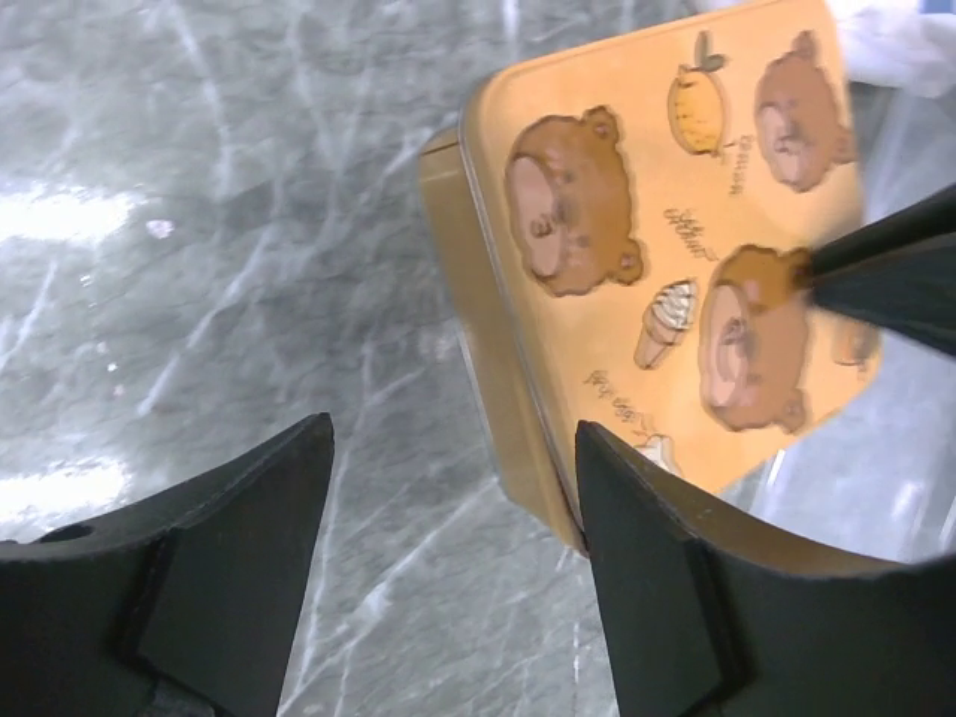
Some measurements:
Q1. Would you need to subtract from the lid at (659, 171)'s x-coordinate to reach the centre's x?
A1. yes

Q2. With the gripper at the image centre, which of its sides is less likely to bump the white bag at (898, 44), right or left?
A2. left

